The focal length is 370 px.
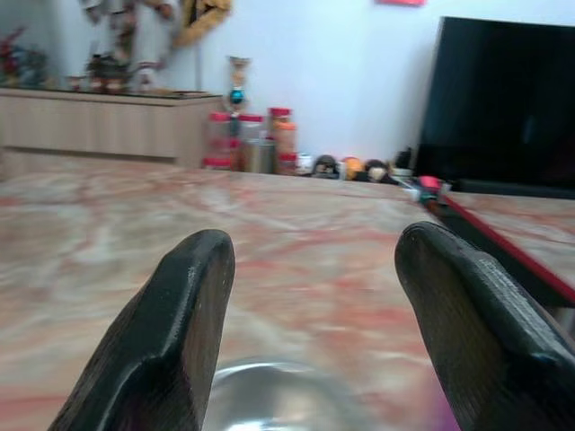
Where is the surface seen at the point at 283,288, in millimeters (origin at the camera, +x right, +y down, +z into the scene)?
(-11, 81, 418)

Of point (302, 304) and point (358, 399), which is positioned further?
point (302, 304)

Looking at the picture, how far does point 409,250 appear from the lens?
0.10 meters

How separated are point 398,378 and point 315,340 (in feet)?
0.25

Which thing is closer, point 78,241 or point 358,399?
point 358,399

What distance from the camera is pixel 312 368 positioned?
0.973 ft

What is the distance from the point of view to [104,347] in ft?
0.20

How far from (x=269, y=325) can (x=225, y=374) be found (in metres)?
0.09

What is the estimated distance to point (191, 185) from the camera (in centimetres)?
82.2

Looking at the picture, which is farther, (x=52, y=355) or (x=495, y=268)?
(x=52, y=355)

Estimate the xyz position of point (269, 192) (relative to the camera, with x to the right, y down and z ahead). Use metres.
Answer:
(-0.053, -0.056, 0.820)

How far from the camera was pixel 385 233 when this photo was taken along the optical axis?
0.61m

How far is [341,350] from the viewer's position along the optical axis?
0.32 meters

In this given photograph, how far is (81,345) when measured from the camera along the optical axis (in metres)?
0.30

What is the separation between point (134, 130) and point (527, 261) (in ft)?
3.26

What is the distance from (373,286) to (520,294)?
0.38m

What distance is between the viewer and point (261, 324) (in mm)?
351
